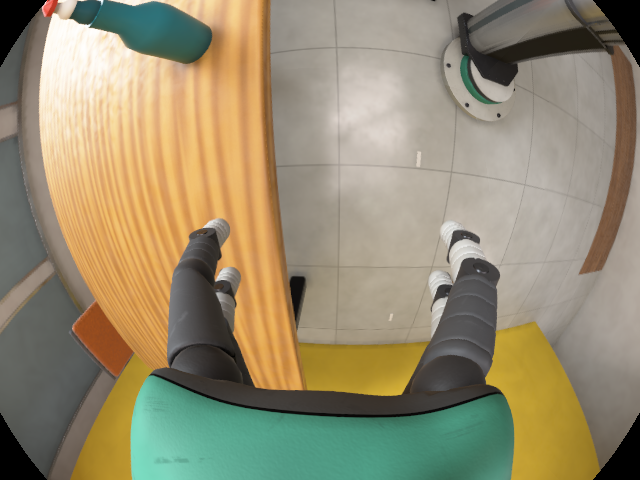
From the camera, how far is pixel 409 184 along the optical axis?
1.033 m

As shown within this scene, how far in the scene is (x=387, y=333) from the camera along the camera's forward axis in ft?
5.195

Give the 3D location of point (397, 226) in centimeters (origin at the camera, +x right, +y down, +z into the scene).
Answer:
(42.5, -7.4, 115.0)

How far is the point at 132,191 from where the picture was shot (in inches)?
13.26

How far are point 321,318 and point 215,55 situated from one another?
158.7 centimetres

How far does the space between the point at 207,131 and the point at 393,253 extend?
1155 millimetres

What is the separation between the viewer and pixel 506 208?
3.314 feet

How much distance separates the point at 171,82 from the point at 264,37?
0.170m

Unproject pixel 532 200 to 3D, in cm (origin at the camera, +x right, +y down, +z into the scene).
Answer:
(141.3, -26.3, 95.0)

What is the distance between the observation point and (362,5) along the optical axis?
1.971 feet

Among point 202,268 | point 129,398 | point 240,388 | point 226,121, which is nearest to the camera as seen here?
point 240,388

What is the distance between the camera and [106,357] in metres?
0.763

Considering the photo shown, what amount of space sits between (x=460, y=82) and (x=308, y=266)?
52.57 inches

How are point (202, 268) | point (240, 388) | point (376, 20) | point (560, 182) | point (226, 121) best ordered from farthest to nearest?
1. point (560, 182)
2. point (376, 20)
3. point (226, 121)
4. point (202, 268)
5. point (240, 388)

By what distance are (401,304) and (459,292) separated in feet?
4.996

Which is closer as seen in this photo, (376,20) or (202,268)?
(202,268)

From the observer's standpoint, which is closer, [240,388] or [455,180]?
[240,388]

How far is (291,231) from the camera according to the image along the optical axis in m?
1.222

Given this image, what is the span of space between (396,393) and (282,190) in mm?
1560

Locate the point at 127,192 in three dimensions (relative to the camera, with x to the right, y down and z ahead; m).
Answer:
(-0.419, -0.103, 0.339)

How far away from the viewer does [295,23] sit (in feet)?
2.231

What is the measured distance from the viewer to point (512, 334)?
1448 mm
